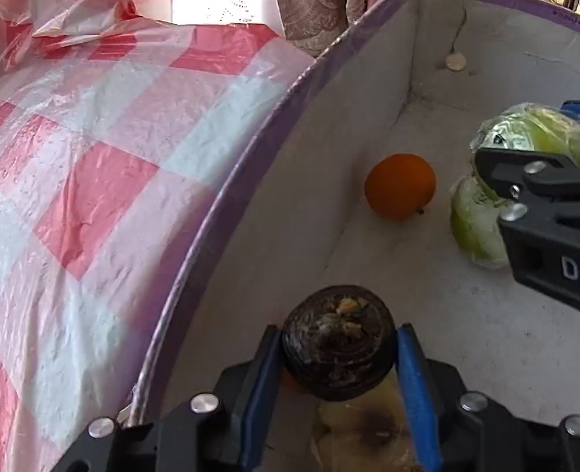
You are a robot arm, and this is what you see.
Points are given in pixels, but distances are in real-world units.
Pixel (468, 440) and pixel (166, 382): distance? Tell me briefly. Around 86 millimetres.
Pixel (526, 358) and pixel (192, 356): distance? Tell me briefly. Around 179 millimetres.
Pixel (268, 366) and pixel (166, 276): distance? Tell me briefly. Around 46 millimetres.
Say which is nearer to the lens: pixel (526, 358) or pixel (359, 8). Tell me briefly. Pixel (526, 358) is nearer the lens.
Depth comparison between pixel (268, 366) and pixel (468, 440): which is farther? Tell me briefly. I think pixel (268, 366).
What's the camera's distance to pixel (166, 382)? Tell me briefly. Around 100 millimetres.
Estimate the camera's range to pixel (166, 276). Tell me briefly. 114 millimetres.
